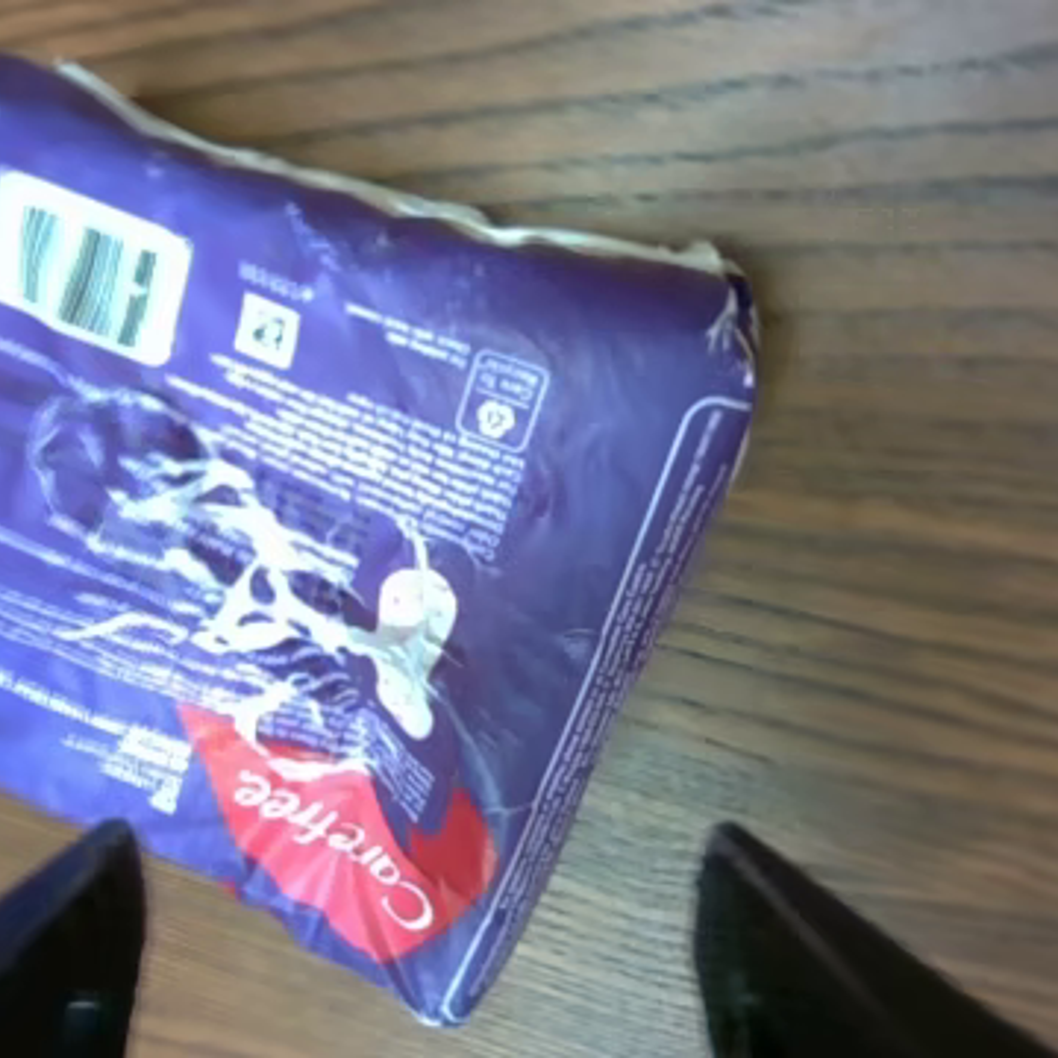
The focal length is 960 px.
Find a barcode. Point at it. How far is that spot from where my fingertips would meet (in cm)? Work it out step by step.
Where the fingertips would meet: at (412, 875), depth: about 9.5 cm
Barcode: at (86, 265), depth: about 13.7 cm
Ahead = object depth - fingertip depth = 13.7 - 9.5 = 4.2 cm
Right of the fingertips: about -4.7 cm
Down from the fingertips: about -7.2 cm
Straight-line distance = sqrt(ahead^2 + right^2 + down^2) = sqrt(4.2^2 + (-4.7)^2 + (-7.2)^2) = 9.6 cm
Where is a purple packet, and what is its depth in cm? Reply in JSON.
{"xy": [336, 424], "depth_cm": 13.1}
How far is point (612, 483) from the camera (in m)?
0.123
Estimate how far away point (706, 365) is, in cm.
11.8
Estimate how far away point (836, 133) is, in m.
0.150
